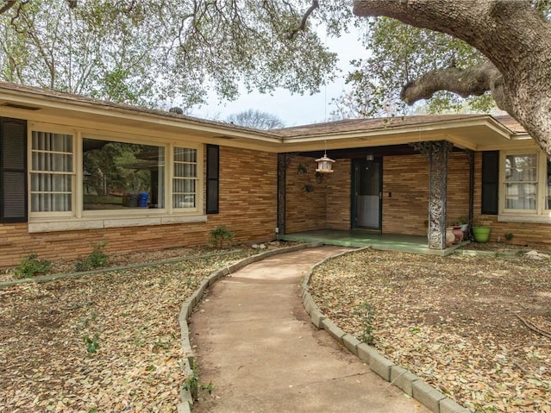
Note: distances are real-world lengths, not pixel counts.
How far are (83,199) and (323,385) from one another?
5515mm

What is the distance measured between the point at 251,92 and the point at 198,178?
645 centimetres

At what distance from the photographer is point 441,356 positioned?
283 cm

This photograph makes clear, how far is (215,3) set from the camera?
9.83 metres

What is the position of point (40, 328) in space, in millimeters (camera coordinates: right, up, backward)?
(-2213, -1151, -3449)

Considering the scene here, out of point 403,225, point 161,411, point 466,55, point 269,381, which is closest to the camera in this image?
point 161,411

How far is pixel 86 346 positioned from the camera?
3.06 meters

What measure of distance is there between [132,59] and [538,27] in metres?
14.7

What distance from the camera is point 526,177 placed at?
8.51 meters

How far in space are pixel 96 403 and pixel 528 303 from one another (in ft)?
14.4

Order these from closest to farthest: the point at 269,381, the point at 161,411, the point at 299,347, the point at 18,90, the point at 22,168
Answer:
the point at 161,411 → the point at 269,381 → the point at 299,347 → the point at 18,90 → the point at 22,168

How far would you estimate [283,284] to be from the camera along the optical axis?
17.2ft

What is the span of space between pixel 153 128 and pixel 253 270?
3355 millimetres

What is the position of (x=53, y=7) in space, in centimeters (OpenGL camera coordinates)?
(-810, 728, -1341)

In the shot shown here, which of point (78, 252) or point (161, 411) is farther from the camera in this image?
point (78, 252)

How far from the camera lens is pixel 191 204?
8022mm

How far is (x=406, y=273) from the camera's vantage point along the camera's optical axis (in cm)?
574

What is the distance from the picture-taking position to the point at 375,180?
35.0 feet

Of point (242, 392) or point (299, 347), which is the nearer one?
point (242, 392)

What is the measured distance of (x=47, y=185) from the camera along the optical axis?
19.7 ft

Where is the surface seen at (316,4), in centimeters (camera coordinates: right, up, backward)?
(100, 496, -902)

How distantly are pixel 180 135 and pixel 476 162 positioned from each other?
23.2 ft

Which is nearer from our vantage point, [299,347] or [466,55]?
[299,347]
